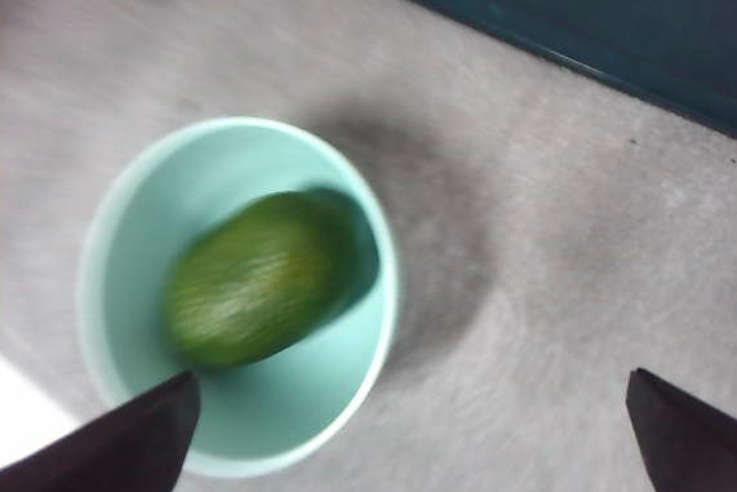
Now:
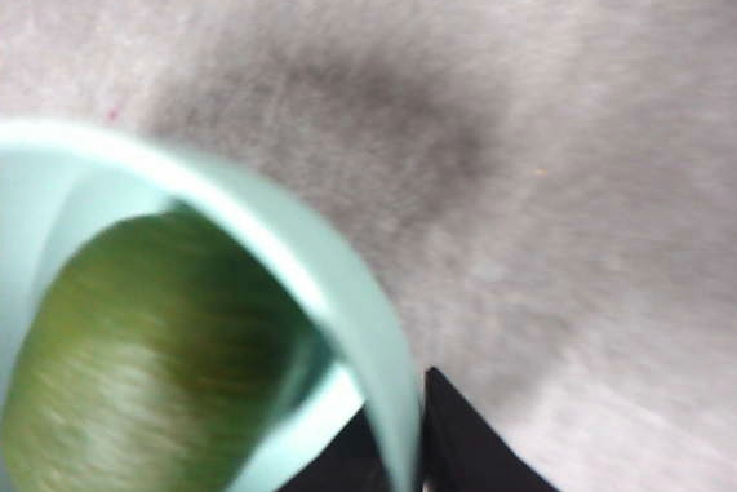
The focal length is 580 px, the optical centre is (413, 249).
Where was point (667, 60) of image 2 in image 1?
[555, 133]
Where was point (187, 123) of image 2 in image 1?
hidden
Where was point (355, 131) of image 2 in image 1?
[385, 168]
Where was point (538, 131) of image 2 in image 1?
[487, 170]
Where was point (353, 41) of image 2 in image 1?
[388, 120]
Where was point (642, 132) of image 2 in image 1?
[543, 171]
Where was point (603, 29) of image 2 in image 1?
[521, 117]
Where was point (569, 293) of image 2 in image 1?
[504, 265]
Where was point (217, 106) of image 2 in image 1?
hidden
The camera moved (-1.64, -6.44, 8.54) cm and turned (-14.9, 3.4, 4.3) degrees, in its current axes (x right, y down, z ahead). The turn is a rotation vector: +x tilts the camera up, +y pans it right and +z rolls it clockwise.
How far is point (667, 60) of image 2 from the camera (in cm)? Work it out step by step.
Same point in image 1: (555, 133)
Lens distortion: small
Without the rotation = (555, 133) rotated by (14.9, -3.4, -4.3) degrees = (515, -44)
Shift in x = 515 - 667 = -152 px
Pixels from centre = 515 - 413 = 102 px
Depth = (focal length × move right - pixels from centre × move ahead) / shift = (580 × (-1.64) - 102 × 8.54) / (-152) = (-951.2 - 871.08) / (-152) = -1822.28 / (-152) = 12.0 cm
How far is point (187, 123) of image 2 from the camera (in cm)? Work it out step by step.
Same point in image 1: hidden, so can't triangulate
Depth by eye ≈ 14.4 cm
